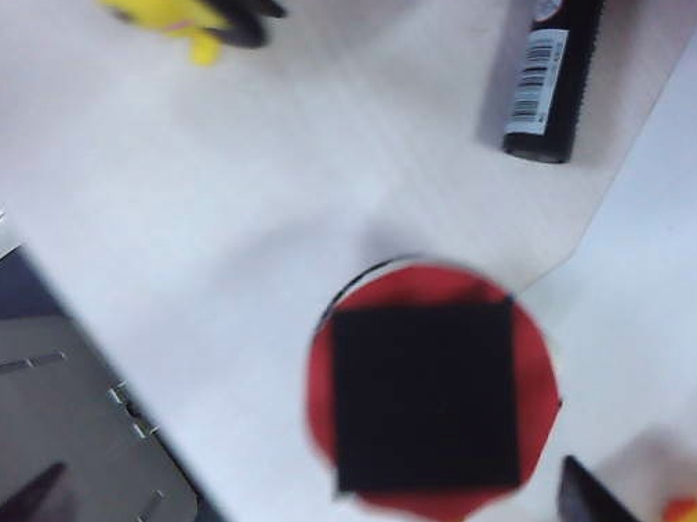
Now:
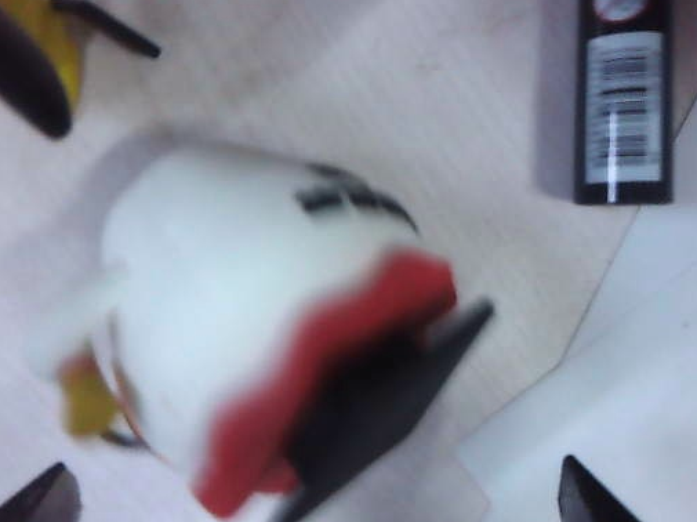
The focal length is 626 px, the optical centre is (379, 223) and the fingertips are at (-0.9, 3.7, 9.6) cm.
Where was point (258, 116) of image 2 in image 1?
[350, 64]
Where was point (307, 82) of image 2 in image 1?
[388, 38]
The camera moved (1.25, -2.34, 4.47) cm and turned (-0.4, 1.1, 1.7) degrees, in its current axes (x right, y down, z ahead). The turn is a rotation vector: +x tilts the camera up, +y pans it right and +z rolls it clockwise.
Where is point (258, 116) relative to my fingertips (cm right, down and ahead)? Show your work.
Match in image 1: (350, 64)
Lens distortion: small
With the camera's turn undone = (350, 64) rotated by (0.4, -1.1, -1.7) degrees = (333, 60)
Shift in x = 333 − 258 = 75 px
Pixels from centre = 333 − 379 = -46 px
Depth = (focal length × move right − pixels from centre × move ahead) ÷ shift = (626 × 1.25 − (-46) × 4.47) ÷ 75 = (782.5 − (-205.62)) ÷ 75 = 988.12 ÷ 75 = 13.2 cm
Right of the camera = (x − centre x) × depth ÷ focal length = (258 − 379) × 13.2 ÷ 626 = -2.6 cm
Down from the camera = (y − centre y) × depth ÷ focal length = (116 − 223) × 13.2 ÷ 626 = -2.3 cm
From the fingertips = (right, down, depth) − fingertips = (-2.6, -2.3, 13.2) − (-0.9, 3.7, 9.6) = (-1.7, -6.0, 3.6) cm
Between the fingers? no
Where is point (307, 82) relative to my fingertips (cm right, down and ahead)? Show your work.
Match in image 1: (388, 38)
Lens distortion: small
With the camera's turn undone = (388, 38) rotated by (0.4, -1.1, -1.7) degrees = (370, 33)
Shift in x = 370 − 307 = 63 px
Pixels from centre = 370 − 379 = -9 px
Depth = (focal length × move right − pixels from centre × move ahead) ÷ shift = (626 × 1.25 − (-9) × 4.47) ÷ 63 = (782.5 − (-40.23)) ÷ 63 = 822.73 ÷ 63 = 13.1 cm
Right of the camera = (x − centre x) × depth ÷ focal length = (307 − 379) × 13.1 ÷ 626 = -1.5 cm
Down from the camera = (y − centre y) × depth ÷ focal length = (82 − 223) × 13.1 ÷ 626 = -3.0 cm
From the fingertips = (right, down, depth) − fingertips = (-1.5, -3.0, 13.1) − (-0.9, 3.7, 9.6) = (-0.6, -6.7, 3.5) cm
Between the fingers? no
